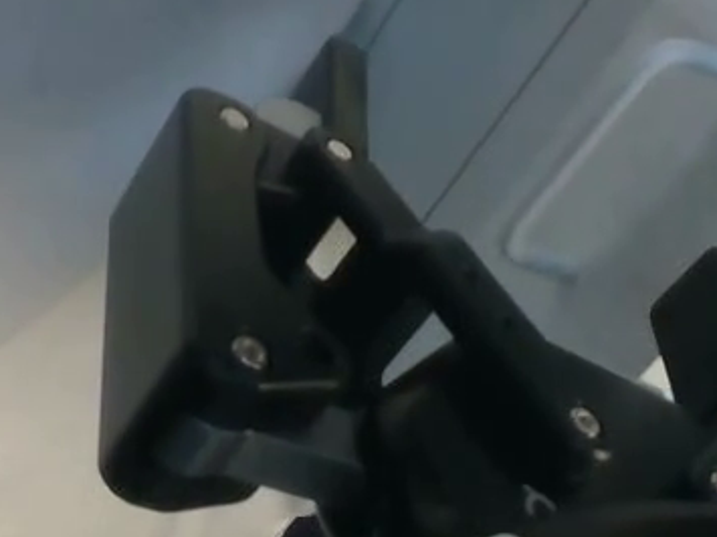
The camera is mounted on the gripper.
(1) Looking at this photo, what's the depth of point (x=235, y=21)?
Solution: approx. 52.3 centimeters
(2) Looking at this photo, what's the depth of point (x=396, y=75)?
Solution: approx. 55.5 centimeters
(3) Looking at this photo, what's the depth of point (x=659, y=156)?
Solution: approx. 28.7 centimeters
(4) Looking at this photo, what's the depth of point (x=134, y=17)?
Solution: approx. 49.2 centimeters
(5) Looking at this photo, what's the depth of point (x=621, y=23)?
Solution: approx. 47.7 centimeters
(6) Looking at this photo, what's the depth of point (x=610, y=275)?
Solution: approx. 30.1 centimeters
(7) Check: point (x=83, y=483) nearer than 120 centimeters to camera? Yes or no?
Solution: yes
